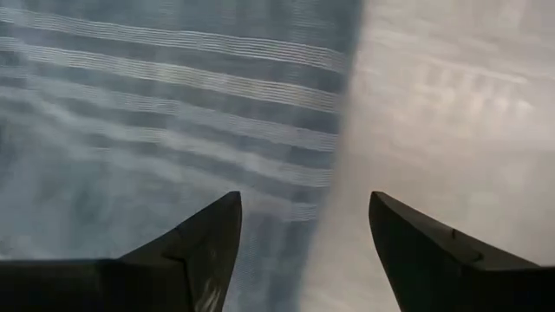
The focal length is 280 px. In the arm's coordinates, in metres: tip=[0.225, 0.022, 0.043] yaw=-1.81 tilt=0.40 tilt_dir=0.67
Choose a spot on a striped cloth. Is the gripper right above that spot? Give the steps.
Striped cloth: at (172, 103)
Spot straight below the gripper: (323, 184)
Offset right in the picture ≈ -0.089 m
Offset up in the picture ≈ 0.043 m
Picture right, in the arm's axes = (cos(yaw), sin(yaw)) = (cos(-1.81), sin(-1.81)) = (-0.237, -0.972)
Picture up, in the arm's axes = (-sin(yaw), cos(yaw)) = (0.972, -0.237)
Move = offset right × picture right + offset up × picture up = -0.089 × (-0.237, -0.972) + 0.043 × (0.972, -0.237) = (0.063, 0.076) m
Target = tip + move = (0.225, 0.022) + (0.063, 0.076) = (0.288, 0.098) m
Distance to move = √(0.063² + 0.076²) = 0.099 m
Lined up (within 0.02 m)? 0.099 ≥ 0.02, so no
